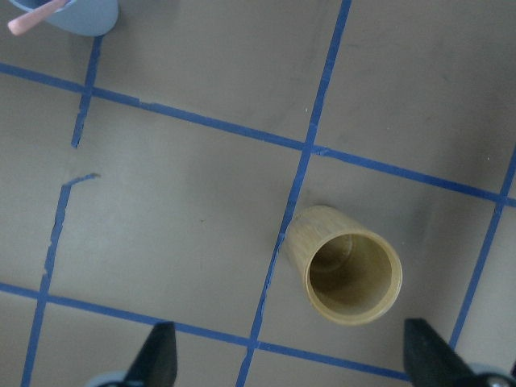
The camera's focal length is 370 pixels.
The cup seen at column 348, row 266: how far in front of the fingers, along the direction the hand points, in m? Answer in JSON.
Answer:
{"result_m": 0.240}
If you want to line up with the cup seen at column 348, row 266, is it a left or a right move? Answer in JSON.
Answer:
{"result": "right"}
